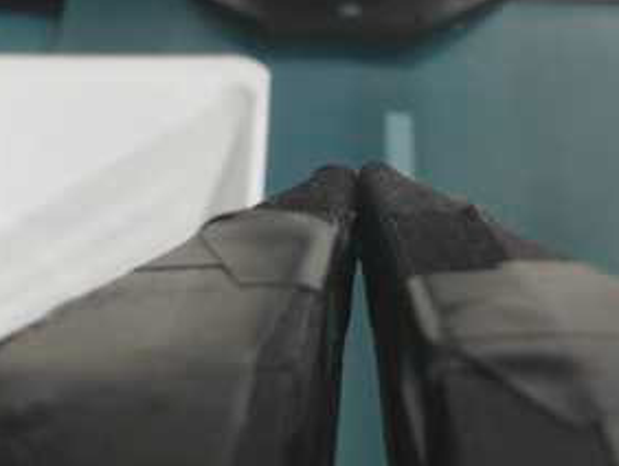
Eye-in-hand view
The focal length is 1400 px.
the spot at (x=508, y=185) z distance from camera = 623 millimetres
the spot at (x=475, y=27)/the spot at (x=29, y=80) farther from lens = the spot at (x=475, y=27)
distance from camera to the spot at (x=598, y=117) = 675 millimetres
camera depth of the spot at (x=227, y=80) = 500 millimetres
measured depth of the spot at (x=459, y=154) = 644 millimetres
